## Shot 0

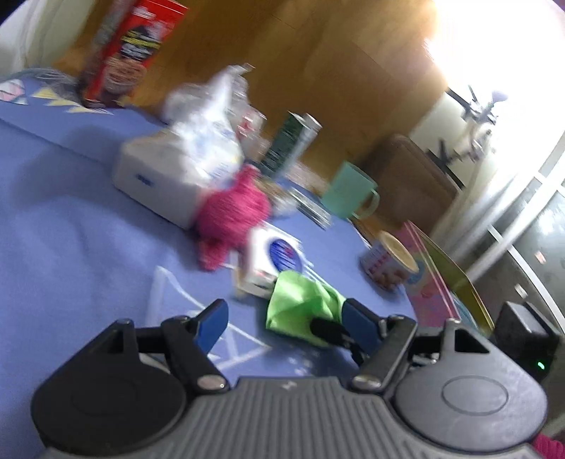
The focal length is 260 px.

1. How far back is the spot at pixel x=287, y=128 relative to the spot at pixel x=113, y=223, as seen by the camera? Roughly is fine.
10 in
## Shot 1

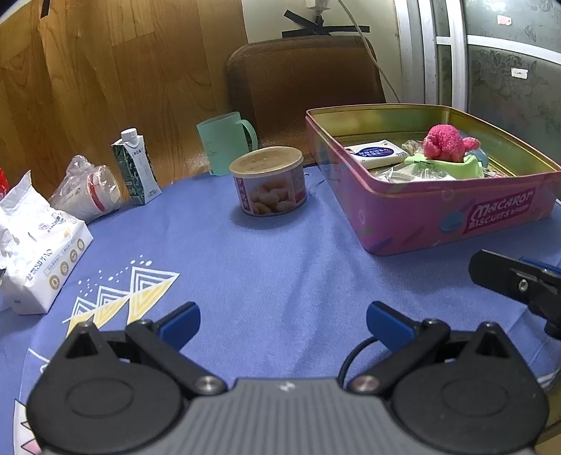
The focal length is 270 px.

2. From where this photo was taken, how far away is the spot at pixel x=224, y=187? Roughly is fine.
15 in
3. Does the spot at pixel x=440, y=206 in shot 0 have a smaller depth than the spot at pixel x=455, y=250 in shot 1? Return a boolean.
False
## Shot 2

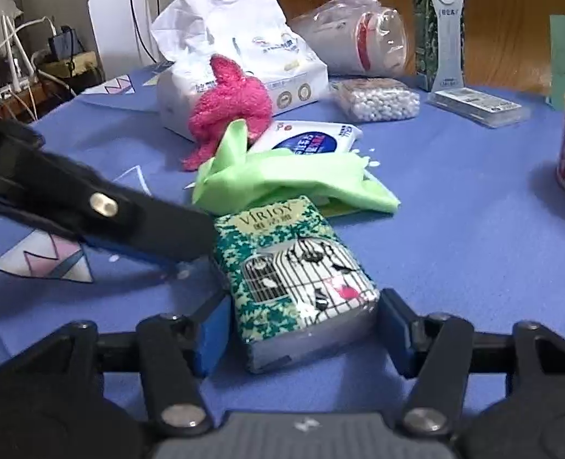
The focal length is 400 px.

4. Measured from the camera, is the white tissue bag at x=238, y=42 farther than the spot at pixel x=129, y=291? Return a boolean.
True
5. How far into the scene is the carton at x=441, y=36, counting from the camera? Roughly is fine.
14 in
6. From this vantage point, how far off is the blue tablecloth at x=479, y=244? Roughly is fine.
7 in
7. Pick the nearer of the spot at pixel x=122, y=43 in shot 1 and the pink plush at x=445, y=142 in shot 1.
The pink plush at x=445, y=142 in shot 1
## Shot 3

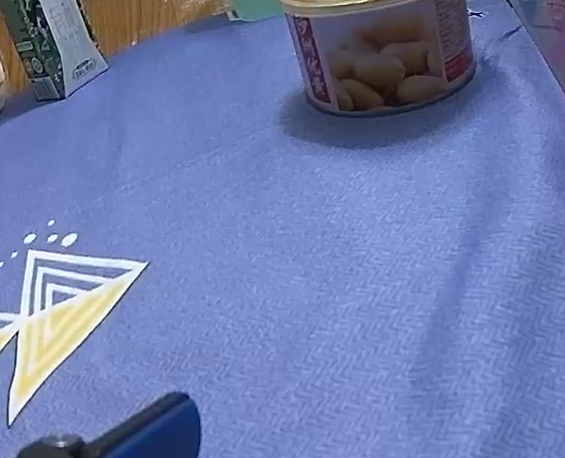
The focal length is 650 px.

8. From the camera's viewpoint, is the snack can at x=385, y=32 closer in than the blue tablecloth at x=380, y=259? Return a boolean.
False
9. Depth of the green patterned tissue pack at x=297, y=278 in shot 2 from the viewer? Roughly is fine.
5 in
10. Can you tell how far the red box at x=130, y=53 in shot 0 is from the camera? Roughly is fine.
10 in
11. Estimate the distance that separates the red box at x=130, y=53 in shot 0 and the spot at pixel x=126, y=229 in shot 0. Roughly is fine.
11 in
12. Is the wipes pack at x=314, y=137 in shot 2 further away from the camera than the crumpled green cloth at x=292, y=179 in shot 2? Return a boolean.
True
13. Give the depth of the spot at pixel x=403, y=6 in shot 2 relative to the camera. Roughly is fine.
18 in
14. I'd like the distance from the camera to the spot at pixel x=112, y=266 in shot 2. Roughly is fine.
9 in
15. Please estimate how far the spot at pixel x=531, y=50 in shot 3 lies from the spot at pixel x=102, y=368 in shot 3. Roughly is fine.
9 in
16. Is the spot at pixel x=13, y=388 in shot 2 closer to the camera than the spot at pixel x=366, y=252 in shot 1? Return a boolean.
True
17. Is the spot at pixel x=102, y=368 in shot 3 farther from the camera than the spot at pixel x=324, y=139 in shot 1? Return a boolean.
False
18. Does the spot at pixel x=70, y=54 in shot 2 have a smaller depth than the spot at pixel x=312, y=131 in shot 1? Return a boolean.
False
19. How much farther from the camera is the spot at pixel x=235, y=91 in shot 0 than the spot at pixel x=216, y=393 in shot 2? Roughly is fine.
10 in
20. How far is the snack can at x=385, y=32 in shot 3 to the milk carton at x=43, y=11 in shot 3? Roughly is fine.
10 in
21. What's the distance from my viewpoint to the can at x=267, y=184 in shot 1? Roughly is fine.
11 in
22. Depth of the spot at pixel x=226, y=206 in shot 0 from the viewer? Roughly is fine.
8 in
